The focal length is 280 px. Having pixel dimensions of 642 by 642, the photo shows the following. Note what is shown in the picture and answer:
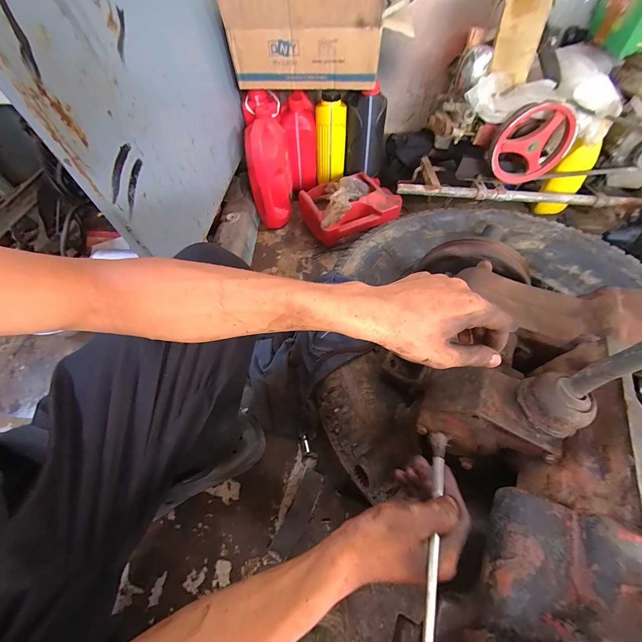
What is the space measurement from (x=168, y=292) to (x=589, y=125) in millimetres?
1024

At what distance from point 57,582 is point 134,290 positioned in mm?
297

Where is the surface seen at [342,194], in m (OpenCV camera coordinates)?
(0.058, -0.340, 0.756)

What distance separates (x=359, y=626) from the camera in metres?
0.433

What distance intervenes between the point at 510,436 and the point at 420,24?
1.050 meters

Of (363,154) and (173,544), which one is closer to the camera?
(173,544)

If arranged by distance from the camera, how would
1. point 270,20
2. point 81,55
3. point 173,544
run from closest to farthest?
point 81,55 → point 173,544 → point 270,20

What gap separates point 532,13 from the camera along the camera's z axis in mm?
596

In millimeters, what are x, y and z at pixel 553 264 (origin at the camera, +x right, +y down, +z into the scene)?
(492, -120, 594)

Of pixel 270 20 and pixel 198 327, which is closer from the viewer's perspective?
pixel 198 327

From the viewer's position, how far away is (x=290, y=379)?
564 mm

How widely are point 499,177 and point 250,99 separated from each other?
72.7 centimetres

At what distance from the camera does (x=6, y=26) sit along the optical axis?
0.282 m

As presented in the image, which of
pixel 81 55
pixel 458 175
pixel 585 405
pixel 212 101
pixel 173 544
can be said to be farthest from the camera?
pixel 458 175

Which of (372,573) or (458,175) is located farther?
(458,175)

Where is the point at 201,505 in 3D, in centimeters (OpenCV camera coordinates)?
(-22.5, 34.6, 52.7)

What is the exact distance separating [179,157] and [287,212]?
15.92 inches

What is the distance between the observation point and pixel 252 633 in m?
0.220

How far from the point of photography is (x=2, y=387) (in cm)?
66.8

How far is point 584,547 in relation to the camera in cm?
23.1

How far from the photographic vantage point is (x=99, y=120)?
386mm

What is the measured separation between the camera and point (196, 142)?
0.615 m

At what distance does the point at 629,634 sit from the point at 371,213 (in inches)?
33.22
